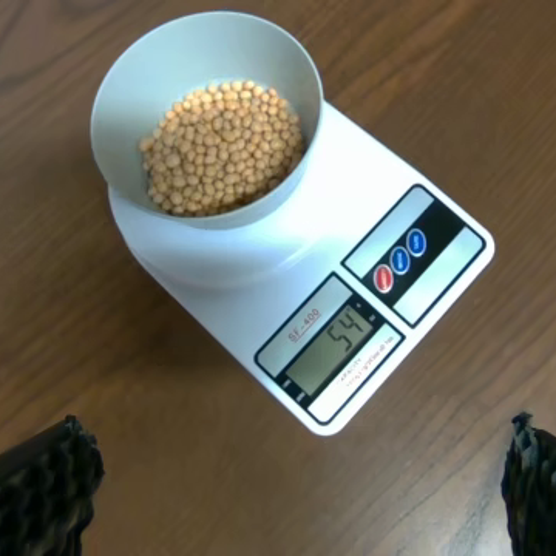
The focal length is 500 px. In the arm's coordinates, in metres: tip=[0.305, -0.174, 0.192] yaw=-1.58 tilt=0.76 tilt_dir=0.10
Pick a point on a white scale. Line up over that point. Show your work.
White scale: pixel (320, 288)
Going straight down, the gripper lands at: (338, 439)
Gap right in the picture ≈ -0.009 m
Gap up in the picture ≈ 0.082 m
Picture right, in the arm's axes = (cos(yaw), sin(yaw)) = (cos(-1.58), sin(-1.58)) = (-0.009, -1.000)
Picture up, in the arm's axes = (-sin(yaw), cos(yaw)) = (1.000, -0.009)
Move = gap right · picture right + gap up · picture up = -0.009 · (-0.009, -1.000) + 0.082 · (1.000, -0.009) = (0.082, 0.008) m
Goal = tip + move = (0.305, -0.174) + (0.082, 0.008) = (0.387, -0.166) m
Distance to move = √(0.082² + 0.008²) = 0.082 m
Already lined up (within 0.02 m)? 0.082 ≥ 0.02, so no
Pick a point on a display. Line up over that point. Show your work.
Display: pixel (329, 349)
Going straight down, the gripper lands at: (338, 439)
Gap right in the picture ≈ -0.003 m
Gap up in the picture ≈ 0.048 m
Picture right, in the arm's axes = (cos(yaw), sin(yaw)) = (cos(-1.58), sin(-1.58)) = (-0.009, -1.000)
Picture up, in the arm's axes = (-sin(yaw), cos(yaw)) = (1.000, -0.009)
Move = gap right · picture right + gap up · picture up = -0.003 · (-0.009, -1.000) + 0.048 · (1.000, -0.009) = (0.048, 0.003) m
Goal = tip + move = (0.305, -0.174) + (0.048, 0.003) = (0.353, -0.171) m
Distance to move = √(0.048² + 0.003²) = 0.048 m
Already lined up (within 0.02 m)? 0.048 ≥ 0.02, so no
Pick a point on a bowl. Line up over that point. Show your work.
Bowl: pixel (213, 47)
Going straight down, the gripper lands at: (338, 439)
Gap right in the picture ≈ -0.065 m
Gap up in the picture ≈ 0.210 m
Picture right, in the arm's axes = (cos(yaw), sin(yaw)) = (cos(-1.58), sin(-1.58)) = (-0.009, -1.000)
Picture up, in the arm's axes = (-sin(yaw), cos(yaw)) = (1.000, -0.009)
Move = gap right · picture right + gap up · picture up = -0.065 · (-0.009, -1.000) + 0.210 · (1.000, -0.009) = (0.211, 0.063) m
Goal = tip + move = (0.305, -0.174) + (0.211, 0.063) = (0.516, -0.111) m
Distance to move = √(0.211² + 0.063²) = 0.220 m
Already lined up (within 0.02 m)? 0.220 ≥ 0.02, so no
